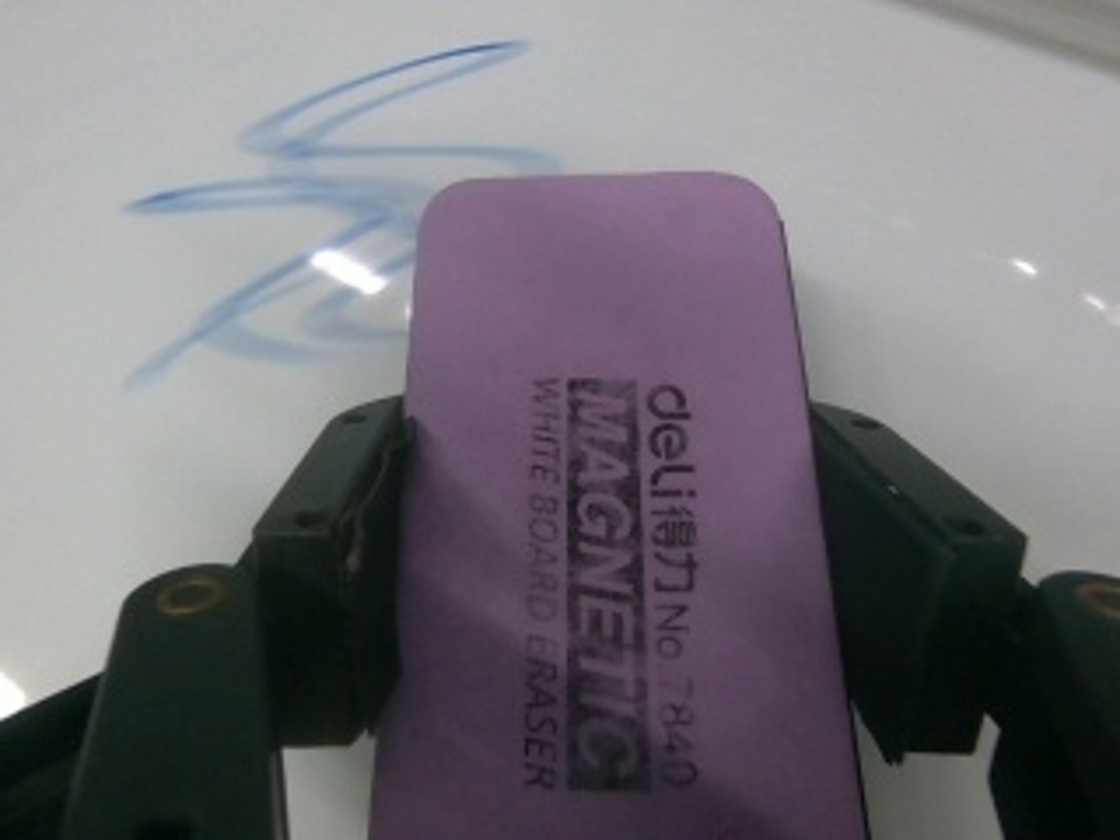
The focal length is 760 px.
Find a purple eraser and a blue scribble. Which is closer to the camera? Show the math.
Purple eraser: at (621, 708), depth ≈ 7.6 cm
Blue scribble: at (309, 180), depth ≈ 14.6 cm
Comparison: 7.6 < 14.6
Closer: purple eraser
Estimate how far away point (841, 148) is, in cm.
14.3
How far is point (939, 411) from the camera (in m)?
0.12
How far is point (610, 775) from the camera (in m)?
0.07
